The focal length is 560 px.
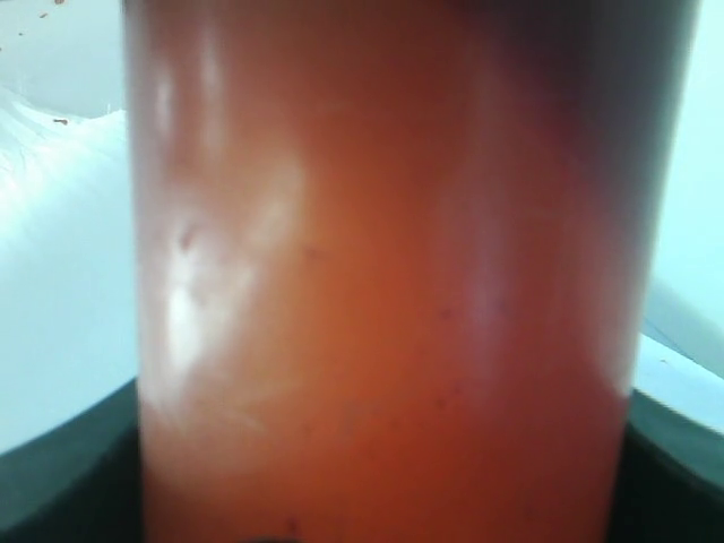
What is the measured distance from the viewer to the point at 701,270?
433 mm

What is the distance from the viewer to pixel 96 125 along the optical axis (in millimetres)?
419

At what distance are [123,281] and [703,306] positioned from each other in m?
0.475

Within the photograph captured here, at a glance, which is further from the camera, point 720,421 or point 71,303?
point 720,421

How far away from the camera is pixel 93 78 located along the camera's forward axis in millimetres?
464

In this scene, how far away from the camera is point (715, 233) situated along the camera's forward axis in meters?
0.381

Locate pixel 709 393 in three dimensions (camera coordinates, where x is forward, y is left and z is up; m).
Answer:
(0.507, -0.315, -0.132)

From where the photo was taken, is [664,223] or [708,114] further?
[664,223]

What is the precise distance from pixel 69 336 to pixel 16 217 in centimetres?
9.6

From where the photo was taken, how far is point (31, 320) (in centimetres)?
41.4

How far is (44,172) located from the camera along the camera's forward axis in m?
0.420

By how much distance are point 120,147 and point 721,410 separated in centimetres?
56.9

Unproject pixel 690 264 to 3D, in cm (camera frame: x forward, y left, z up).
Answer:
(43.6, -25.6, -1.4)

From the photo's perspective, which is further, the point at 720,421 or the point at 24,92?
the point at 720,421

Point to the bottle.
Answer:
[385, 282]

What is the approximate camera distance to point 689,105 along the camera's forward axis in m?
0.297

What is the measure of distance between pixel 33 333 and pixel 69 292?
39 mm

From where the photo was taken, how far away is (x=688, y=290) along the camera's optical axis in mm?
475
